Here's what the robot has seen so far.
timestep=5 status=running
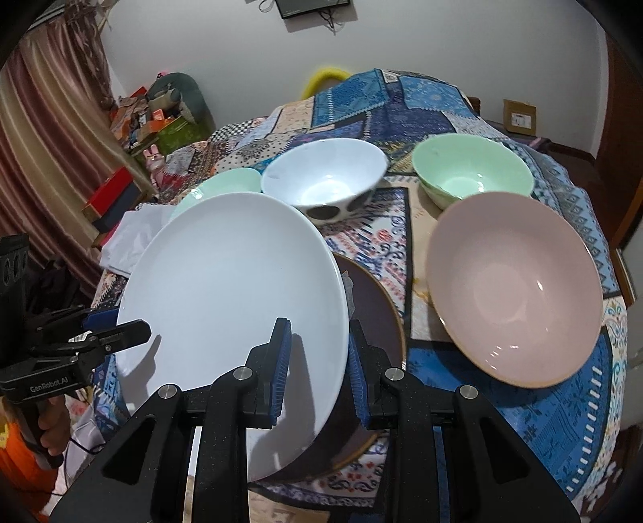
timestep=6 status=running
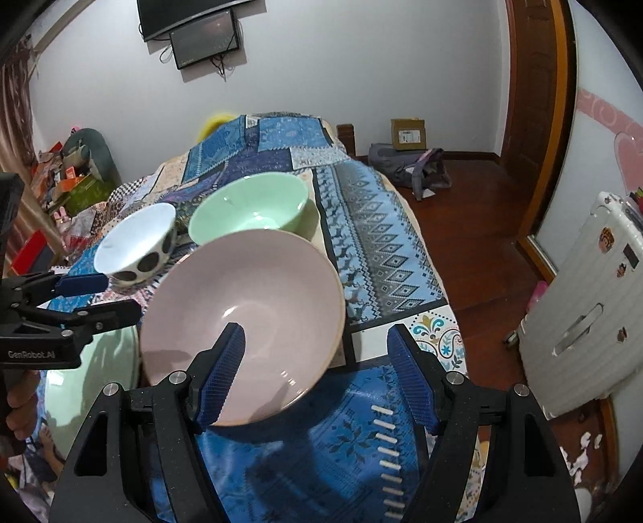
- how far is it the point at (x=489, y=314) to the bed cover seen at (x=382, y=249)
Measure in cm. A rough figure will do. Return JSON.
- {"answer_cm": 86}
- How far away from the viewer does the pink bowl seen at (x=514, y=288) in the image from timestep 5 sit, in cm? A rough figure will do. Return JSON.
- {"answer_cm": 16}
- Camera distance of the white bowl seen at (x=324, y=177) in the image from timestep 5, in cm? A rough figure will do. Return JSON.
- {"answer_cm": 32}
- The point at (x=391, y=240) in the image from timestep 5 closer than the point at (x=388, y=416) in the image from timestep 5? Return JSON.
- {"answer": false}
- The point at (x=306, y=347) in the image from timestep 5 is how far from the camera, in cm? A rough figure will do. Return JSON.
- {"answer_cm": 12}
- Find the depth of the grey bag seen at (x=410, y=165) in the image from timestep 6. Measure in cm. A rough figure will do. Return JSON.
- {"answer_cm": 124}
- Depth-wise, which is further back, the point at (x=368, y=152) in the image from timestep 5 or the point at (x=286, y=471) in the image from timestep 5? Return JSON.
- {"answer": "point at (x=368, y=152) in the image from timestep 5"}
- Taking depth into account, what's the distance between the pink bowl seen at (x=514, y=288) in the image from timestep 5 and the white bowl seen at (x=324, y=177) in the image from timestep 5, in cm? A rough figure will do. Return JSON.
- {"answer_cm": 26}
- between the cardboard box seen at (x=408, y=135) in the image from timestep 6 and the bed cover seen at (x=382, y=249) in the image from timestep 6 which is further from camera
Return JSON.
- {"answer": "cardboard box"}
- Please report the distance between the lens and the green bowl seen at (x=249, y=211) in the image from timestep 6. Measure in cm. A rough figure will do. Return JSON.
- {"answer_cm": 33}
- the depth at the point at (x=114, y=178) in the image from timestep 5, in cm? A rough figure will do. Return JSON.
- {"answer_cm": 82}
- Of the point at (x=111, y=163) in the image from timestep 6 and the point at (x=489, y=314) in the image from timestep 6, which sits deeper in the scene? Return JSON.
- {"answer": "point at (x=111, y=163) in the image from timestep 6"}
